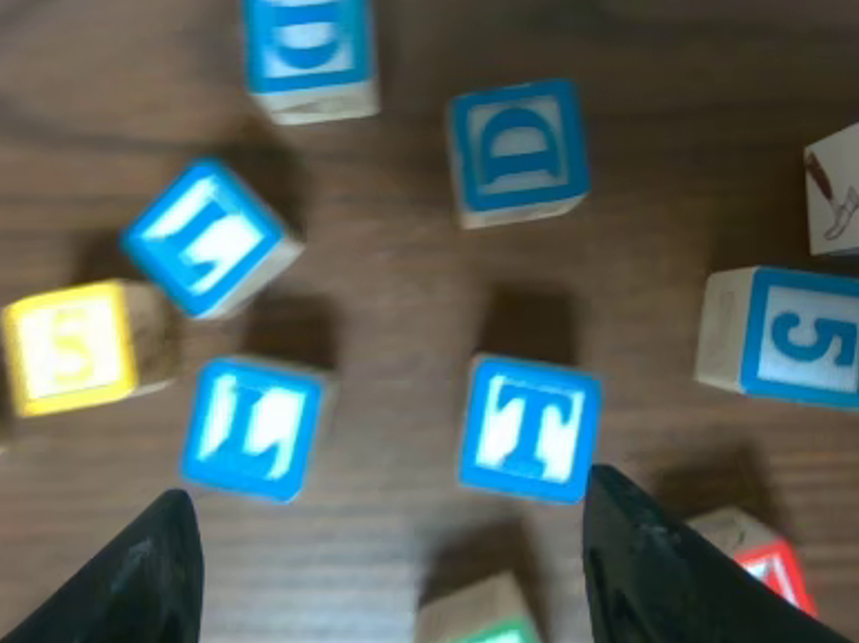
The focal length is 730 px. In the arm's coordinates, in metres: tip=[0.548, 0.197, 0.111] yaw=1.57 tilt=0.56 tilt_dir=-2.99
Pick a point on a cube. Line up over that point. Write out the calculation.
Cube: pixel (791, 323)
Spot straight below the gripper: (409, 449)
Offset right in the image ≈ 0.091 m
Offset up in the image ≈ 0.034 m
Image right, in the arm's axes = (cos(yaw), sin(yaw)) = (cos(1.57), sin(1.57)) = (0.001, 1.000)
Image up, in the arm's axes = (-sin(yaw), cos(yaw)) = (-1.000, 0.001)
Move = offset right × image right + offset up × image up = 0.091 × (0.001, 1.000) + 0.034 × (-1.000, 0.001) = (-0.034, 0.091) m
New position = tip + move = (0.548, 0.197) + (-0.034, 0.091) = (0.514, 0.288) m
Distance to move = √((-0.034)² + 0.091²) = 0.097 m
Lined up to begin with (within 0.02 m)? 0.097 ≥ 0.02, so no
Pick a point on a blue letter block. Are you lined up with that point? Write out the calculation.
Blue letter block: pixel (208, 241)
Spot straight below the gripper: (409, 449)
Offset right in the image ≈ -0.049 m
Offset up in the image ≈ 0.055 m
Image right, in the arm's axes = (cos(yaw), sin(yaw)) = (cos(1.57), sin(1.57)) = (0.001, 1.000)
Image up, in the arm's axes = (-sin(yaw), cos(yaw)) = (-1.000, 0.001)
Move = offset right × image right + offset up × image up = -0.049 × (0.001, 1.000) + 0.055 × (-1.000, 0.001) = (-0.055, -0.049) m
New position = tip + move = (0.548, 0.197) + (-0.055, -0.049) = (0.493, 0.148) m
Distance to move = √((-0.055)² + (-0.049)²) = 0.074 m
Lined up (within 0.02 m)? 0.074 ≥ 0.02, so no
